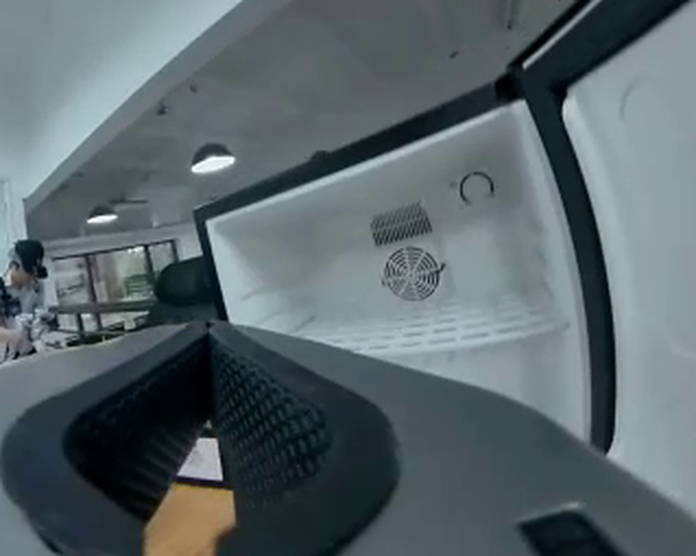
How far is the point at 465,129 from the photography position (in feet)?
0.900

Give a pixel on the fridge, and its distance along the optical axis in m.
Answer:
(409, 275), 0.530 m

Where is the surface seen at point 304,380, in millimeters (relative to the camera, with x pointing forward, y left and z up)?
(86, 10, -26)

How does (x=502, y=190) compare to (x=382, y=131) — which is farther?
(x=502, y=190)

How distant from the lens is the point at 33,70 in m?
1.747

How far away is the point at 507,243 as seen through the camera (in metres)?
0.476

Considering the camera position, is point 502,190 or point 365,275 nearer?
point 502,190

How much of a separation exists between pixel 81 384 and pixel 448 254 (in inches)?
19.44

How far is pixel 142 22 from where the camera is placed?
1196mm

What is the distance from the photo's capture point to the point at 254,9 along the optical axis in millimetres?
1070

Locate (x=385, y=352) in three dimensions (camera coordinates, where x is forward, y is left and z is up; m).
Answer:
(0.389, -0.041, -0.080)

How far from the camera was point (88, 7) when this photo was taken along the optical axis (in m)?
1.313

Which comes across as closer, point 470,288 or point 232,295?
point 232,295

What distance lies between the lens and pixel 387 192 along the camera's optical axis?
1.635ft

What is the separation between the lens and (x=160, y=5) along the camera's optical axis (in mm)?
1126

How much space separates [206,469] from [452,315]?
0.485 metres

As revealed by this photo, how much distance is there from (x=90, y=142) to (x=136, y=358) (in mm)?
2491

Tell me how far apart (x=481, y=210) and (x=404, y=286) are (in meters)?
0.154
